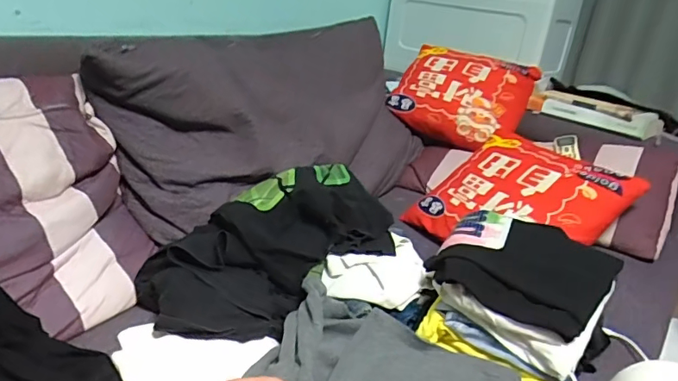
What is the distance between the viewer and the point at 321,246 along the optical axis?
859 millimetres

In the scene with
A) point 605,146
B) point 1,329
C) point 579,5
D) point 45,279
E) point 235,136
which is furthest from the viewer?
point 579,5

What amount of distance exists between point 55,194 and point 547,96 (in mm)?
1185

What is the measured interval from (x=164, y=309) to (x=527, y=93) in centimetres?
107.5

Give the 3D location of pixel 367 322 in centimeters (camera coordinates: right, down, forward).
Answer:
(4.5, 20.7, 77.5)

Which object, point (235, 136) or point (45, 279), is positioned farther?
point (235, 136)

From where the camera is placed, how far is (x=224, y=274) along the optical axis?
2.492 feet

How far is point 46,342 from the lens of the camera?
1.946 ft

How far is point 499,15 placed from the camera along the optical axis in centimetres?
140.6

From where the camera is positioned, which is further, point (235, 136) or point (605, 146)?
point (605, 146)

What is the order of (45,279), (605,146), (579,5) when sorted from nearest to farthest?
(45,279) < (605,146) < (579,5)

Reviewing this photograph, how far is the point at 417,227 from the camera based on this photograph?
106.2cm

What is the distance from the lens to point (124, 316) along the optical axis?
726mm

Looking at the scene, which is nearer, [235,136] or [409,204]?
[235,136]

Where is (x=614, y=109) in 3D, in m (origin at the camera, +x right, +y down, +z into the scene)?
(0.680, -0.201, 1.221)

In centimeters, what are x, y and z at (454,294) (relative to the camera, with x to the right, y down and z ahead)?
(17.1, 15.4, 73.3)

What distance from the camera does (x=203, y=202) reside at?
0.863 metres

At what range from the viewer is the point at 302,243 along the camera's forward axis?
83.6cm

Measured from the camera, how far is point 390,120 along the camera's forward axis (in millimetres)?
1268

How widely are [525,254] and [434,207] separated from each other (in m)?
0.319

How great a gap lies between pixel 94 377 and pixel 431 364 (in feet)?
1.485

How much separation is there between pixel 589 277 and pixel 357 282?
0.363 m

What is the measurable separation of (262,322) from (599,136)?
929 mm
